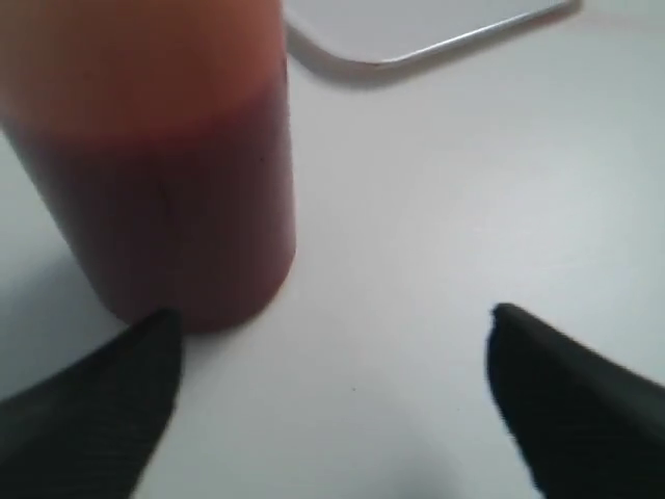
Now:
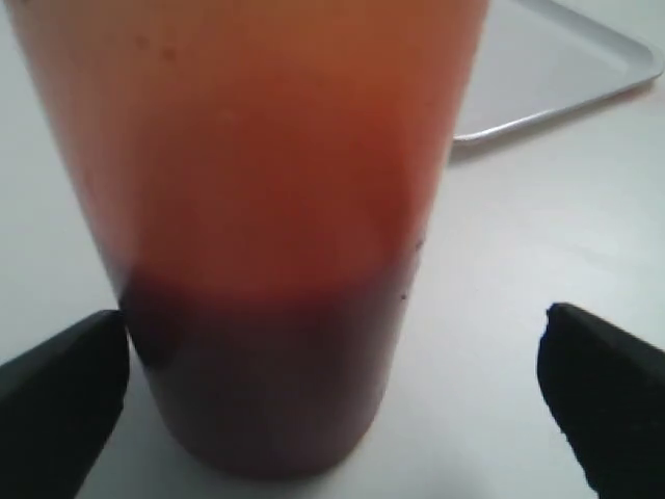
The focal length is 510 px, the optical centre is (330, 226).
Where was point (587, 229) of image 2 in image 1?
[497, 138]
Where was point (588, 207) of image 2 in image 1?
[502, 120]
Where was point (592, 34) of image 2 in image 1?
out of view
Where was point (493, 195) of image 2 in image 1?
[414, 112]
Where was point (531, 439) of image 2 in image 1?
[417, 303]
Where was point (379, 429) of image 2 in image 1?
[285, 299]
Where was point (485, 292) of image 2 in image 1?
[395, 192]
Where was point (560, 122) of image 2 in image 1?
[488, 46]
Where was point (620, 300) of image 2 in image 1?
[517, 196]
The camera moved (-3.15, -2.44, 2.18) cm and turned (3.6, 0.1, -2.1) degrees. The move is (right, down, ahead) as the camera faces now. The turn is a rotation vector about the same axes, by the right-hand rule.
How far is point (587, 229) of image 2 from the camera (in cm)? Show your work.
Same point in image 1: (497, 138)
Lens distortion: small
Without the rotation = (497, 138) rotated by (-3.6, -0.1, 2.1) degrees = (497, 177)
Disparity in x = 497 − 587 = -90 px
Pixels from centre = 497 − 330 = 167 px
Depth = (focal length × move right − pixels from centre × move ahead) / disparity = (510 × (-3.15) − 167 × 2.18) / (-90) = (-1606.5 − 364.06) / (-90) = -1970.56 / (-90) = 21.9 cm
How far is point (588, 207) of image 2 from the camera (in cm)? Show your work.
Same point in image 1: (502, 120)
Lens distortion: small
Without the rotation = (502, 120) rotated by (-3.6, -0.1, 2.1) degrees = (502, 159)
Disparity in x = 502 − 588 = -86 px
Pixels from centre = 502 − 330 = 172 px
Depth = (focal length × move right − pixels from centre × move ahead) / disparity = (510 × (-3.15) − 172 × 2.18) / (-86) = (-1606.5 − 374.96) / (-86) = -1981.46 / (-86) = 23.0 cm
